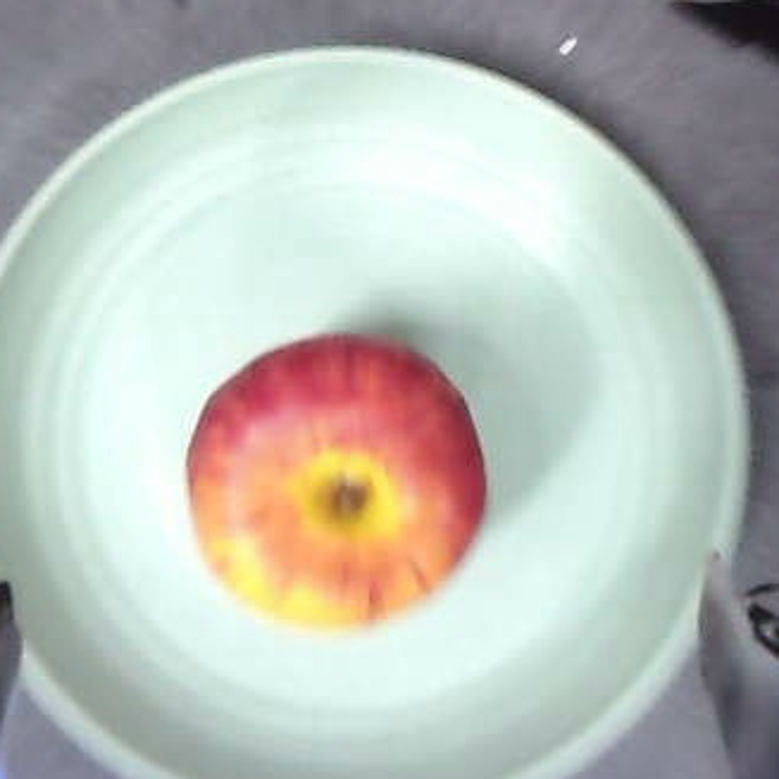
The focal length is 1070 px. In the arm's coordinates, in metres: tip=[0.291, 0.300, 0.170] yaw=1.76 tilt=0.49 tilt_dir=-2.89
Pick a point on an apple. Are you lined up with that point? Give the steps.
Apple: pixel (339, 477)
Going straight down, the gripper lands at: (377, 579)
Error right in the image: about -0.009 m
Error up in the image: about 0.022 m
Image right, in the arm's axes = (cos(yaw), sin(yaw)) = (cos(1.76), sin(1.76)) = (-0.188, 0.982)
Image up, in the arm's axes = (-sin(yaw), cos(yaw)) = (-0.982, -0.188)
Move = error right * image right + error up * image up = -0.009 * (-0.188, 0.982) + 0.022 * (-0.982, -0.188) = (-0.020, -0.013) m
Target = tip + move = (0.291, 0.300) + (-0.020, -0.013) = (0.271, 0.287) m
Distance to move = sqrt((-0.020)^2 + (-0.013)^2) = 0.024 m
Lined up (within 0.02 m)? 0.024 >= 0.02, so no
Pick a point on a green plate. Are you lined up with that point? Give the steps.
Green plate: pixel (139, 244)
Going straight down, the gripper lands at: (377, 579)
Error right in the image: about -0.067 m
Error up in the image: about 0.087 m
Image right, in the arm's axes = (cos(yaw), sin(yaw)) = (cos(1.76), sin(1.76)) = (-0.188, 0.982)
Image up, in the arm's axes = (-sin(yaw), cos(yaw)) = (-0.982, -0.188)
Move = error right * image right + error up * image up = -0.067 * (-0.188, 0.982) + 0.087 * (-0.982, -0.188) = (-0.073, -0.082) m
Target = tip + move = (0.291, 0.300) + (-0.073, -0.082) = (0.218, 0.218) m
Distance to move = sqrt((-0.073)^2 + (-0.082)^2) = 0.110 m
Lined up (within 0.02 m)? 0.110 >= 0.02, so no
